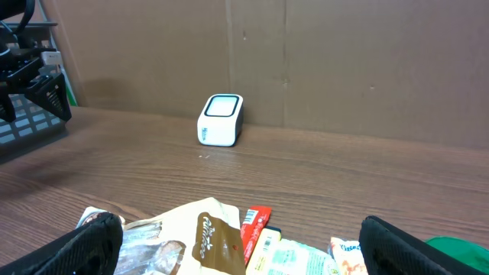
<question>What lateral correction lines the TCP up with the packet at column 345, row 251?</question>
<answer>Right by 0.111 m</answer>
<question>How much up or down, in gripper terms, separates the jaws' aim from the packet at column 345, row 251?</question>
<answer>Down by 0.153 m</answer>
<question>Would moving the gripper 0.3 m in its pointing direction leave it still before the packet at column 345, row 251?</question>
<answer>No</answer>
